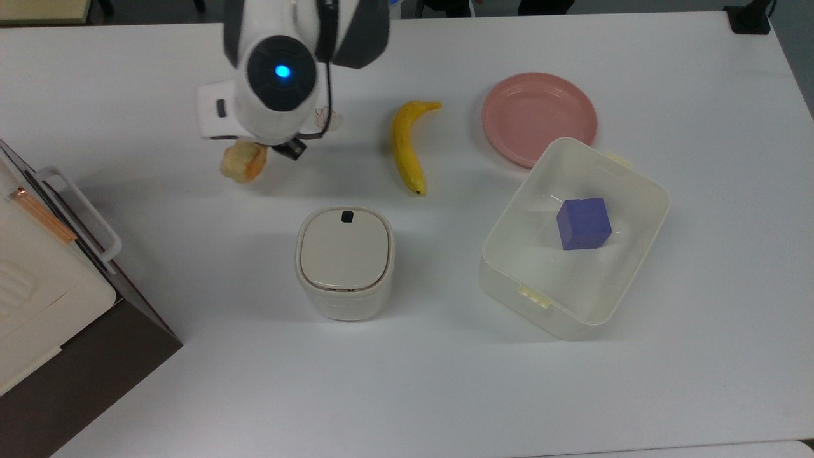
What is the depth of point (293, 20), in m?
0.596
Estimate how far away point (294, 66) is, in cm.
55.5
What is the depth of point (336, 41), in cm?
61.5
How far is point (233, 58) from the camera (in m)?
0.600
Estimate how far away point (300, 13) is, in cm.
59.0
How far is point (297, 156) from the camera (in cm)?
81.9
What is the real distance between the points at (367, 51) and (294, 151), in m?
0.238
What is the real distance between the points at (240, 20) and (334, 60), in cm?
11.2
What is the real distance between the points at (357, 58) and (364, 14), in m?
0.049
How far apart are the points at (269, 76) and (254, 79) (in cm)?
1.4
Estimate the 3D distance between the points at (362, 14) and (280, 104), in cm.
13.9
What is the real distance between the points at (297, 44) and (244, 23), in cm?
6.7
